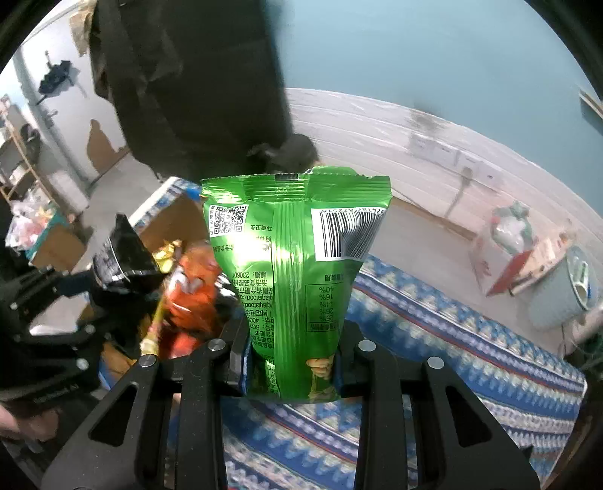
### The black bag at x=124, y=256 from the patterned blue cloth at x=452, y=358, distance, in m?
0.384 metres

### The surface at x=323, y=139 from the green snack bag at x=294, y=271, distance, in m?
0.930 metres

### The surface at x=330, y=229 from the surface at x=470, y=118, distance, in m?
0.722 metres

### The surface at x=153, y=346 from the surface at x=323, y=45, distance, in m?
0.887 metres

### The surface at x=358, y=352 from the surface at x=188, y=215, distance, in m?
0.390 metres

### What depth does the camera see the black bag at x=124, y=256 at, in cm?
13.2 centimetres

